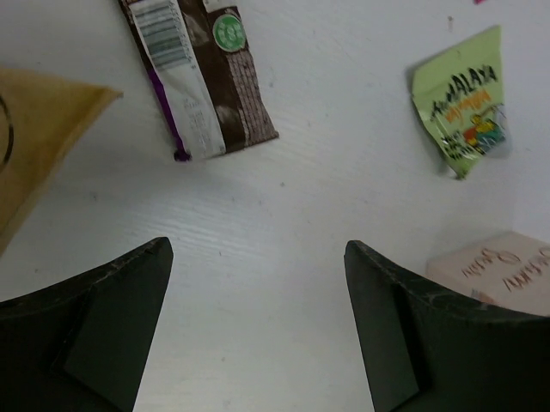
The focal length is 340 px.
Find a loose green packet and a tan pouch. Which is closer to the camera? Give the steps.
Loose green packet: pixel (465, 112), depth ≈ 25.7 cm
Tan pouch: pixel (34, 129), depth ≈ 9.8 cm
Depths: 9.8 < 25.7
Closer to the camera: tan pouch
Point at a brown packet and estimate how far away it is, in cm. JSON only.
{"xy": [202, 77], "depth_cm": 17.2}
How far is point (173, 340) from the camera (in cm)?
23.0
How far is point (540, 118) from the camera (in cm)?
30.0
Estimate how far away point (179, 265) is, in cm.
21.5
